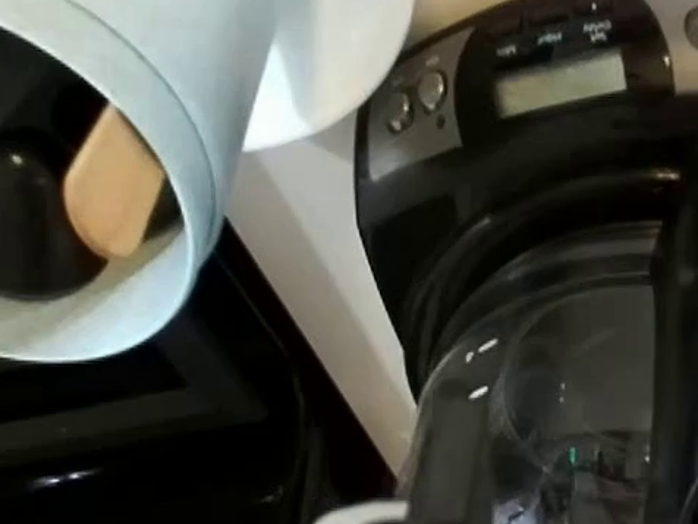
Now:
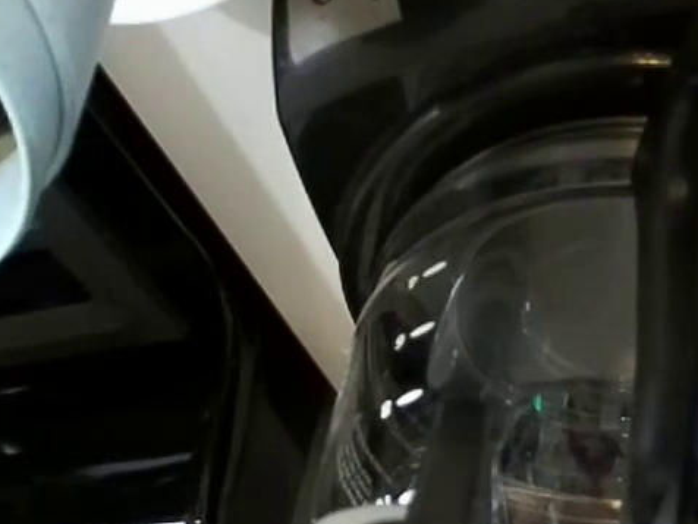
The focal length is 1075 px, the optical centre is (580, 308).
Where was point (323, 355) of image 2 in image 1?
[384, 440]
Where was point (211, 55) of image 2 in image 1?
[300, 179]
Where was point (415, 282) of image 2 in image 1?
[471, 357]
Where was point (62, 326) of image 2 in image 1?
[158, 412]
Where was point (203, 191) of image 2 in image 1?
[283, 293]
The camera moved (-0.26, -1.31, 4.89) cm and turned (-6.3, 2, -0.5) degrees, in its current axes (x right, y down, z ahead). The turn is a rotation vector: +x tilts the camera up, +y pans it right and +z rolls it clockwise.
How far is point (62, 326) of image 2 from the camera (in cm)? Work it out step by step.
Same point in image 1: (158, 412)
Lens distortion: small
With the camera's turn undone = (158, 412) rotated by (6.3, -2, 0.5) degrees = (116, 290)
Parallax in x = 116 − 62 = 54 px
Pixels from centre = 116 − 580 = -464 px
Depth = (focal length × move right − pixels from centre × move ahead) ÷ parallax = (1075 × (-0.26) − (-464) × 4.89) ÷ 54 = (-279.5 − (-2268.96)) ÷ 54 = 1989.46 ÷ 54 = 36.8 cm
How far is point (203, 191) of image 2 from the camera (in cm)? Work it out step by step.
Same point in image 1: (283, 293)
Lens distortion: small
With the camera's turn undone = (283, 293) rotated by (6.3, -2, 0.5) degrees = (240, 171)
Parallax in x = 240 − 203 = 37 px
Pixels from centre = 240 − 580 = -340 px
Depth = (focal length × move right − pixels from centre × move ahead) ÷ parallax = (1075 × (-0.26) − (-340) × 4.89) ÷ 37 = (-279.5 − (-1662.6)) ÷ 37 = 1383.1 ÷ 37 = 37.4 cm
